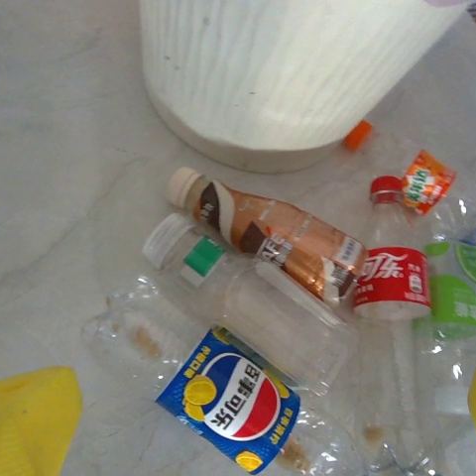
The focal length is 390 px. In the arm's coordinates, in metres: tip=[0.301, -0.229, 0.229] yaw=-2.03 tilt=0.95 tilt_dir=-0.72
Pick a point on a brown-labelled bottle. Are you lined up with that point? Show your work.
Brown-labelled bottle: pixel (267, 232)
Spot straight below the gripper: (181, 412)
Error right in the picture: about 0.052 m
Error up in the picture: about 0.124 m
Picture right, in the arm's axes = (cos(yaw), sin(yaw)) = (cos(-2.03), sin(-2.03)) = (-0.443, -0.896)
Picture up, in the arm's axes = (-sin(yaw), cos(yaw)) = (0.896, -0.443)
Move = error right * picture right + error up * picture up = 0.052 * (-0.443, -0.896) + 0.124 * (0.896, -0.443) = (0.088, -0.102) m
Goal = tip + move = (0.301, -0.229) + (0.088, -0.102) = (0.389, -0.331) m
Distance to move = sqrt(0.088^2 + (-0.102)^2) = 0.135 m
Lined up (within 0.02 m)? 0.135 >= 0.02, so no
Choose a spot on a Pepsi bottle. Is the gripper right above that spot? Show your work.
Pepsi bottle: pixel (232, 397)
Spot straight below the gripper: (181, 412)
Error right in the picture: about 0.028 m
Error up in the picture: about 0.008 m
Picture right, in the arm's axes = (cos(yaw), sin(yaw)) = (cos(-2.03), sin(-2.03)) = (-0.443, -0.896)
Picture up, in the arm's axes = (-sin(yaw), cos(yaw)) = (0.896, -0.443)
Move = error right * picture right + error up * picture up = 0.028 * (-0.443, -0.896) + 0.008 * (0.896, -0.443) = (-0.005, -0.029) m
Goal = tip + move = (0.301, -0.229) + (-0.005, -0.029) = (0.296, -0.258) m
Distance to move = sqrt((-0.005)^2 + (-0.029)^2) = 0.029 m
Lined up (within 0.02 m)? 0.029 >= 0.02, so no
